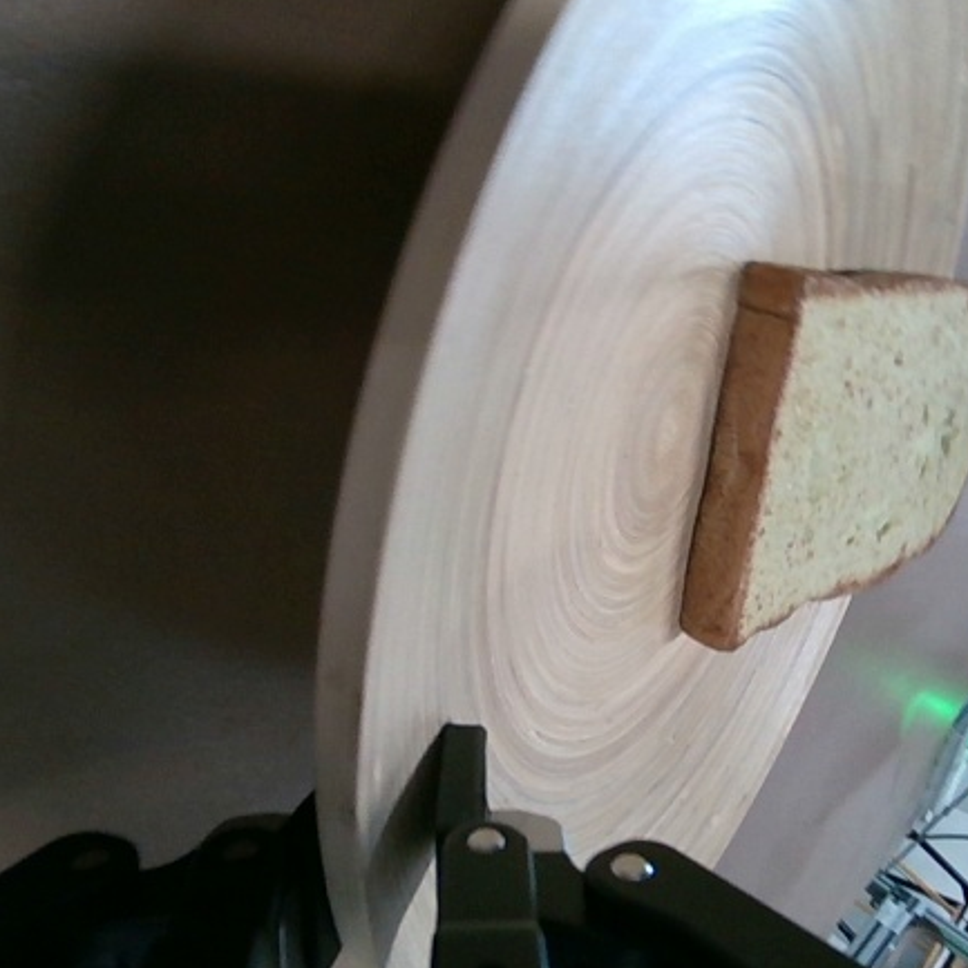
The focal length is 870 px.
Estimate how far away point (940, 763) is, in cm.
107.3
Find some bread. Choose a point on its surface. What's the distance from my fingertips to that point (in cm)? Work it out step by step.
Where the fingertips would meet: pixel (413, 777), depth ≈ 16.4 cm
Bread: pixel (859, 374), depth ≈ 24.8 cm
Forward = object depth - fingertip depth = 24.8 - 16.4 = 8.4 cm
Right of the fingertips ≈ 12.3 cm
Down from the fingertips ≈ -8.4 cm
Total distance = √(forward² + right² + down²) = √(8.4² + 12.3² + (-8.4)²) = 17.1 cm
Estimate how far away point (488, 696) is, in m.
0.185
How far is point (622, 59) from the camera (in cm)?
16.0
